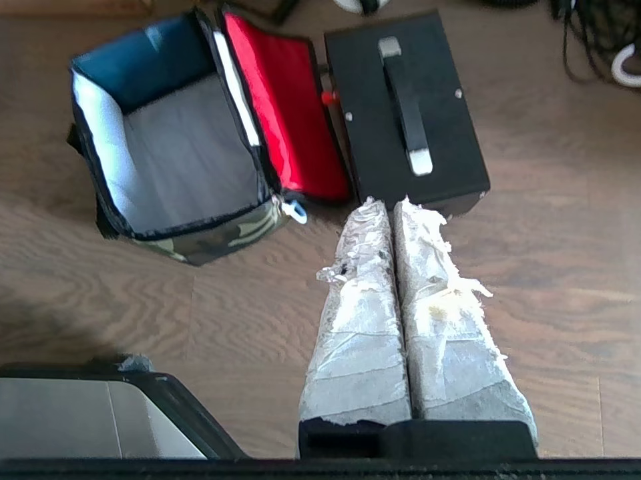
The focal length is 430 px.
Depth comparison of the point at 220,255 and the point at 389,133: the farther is the point at 220,255.
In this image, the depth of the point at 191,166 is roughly 0.702 meters.
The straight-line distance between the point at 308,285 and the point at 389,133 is 0.257 meters.
